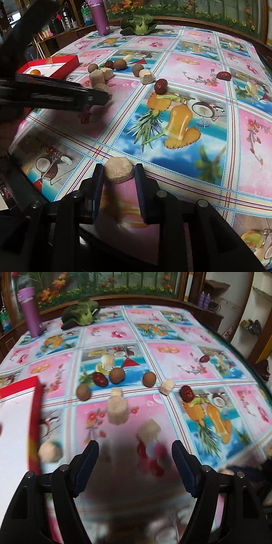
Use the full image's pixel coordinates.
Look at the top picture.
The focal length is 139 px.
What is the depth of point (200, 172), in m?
0.110
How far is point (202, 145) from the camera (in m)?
0.126
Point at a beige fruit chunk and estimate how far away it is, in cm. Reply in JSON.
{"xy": [118, 167], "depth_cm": 11.6}
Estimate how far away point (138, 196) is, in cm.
8.8
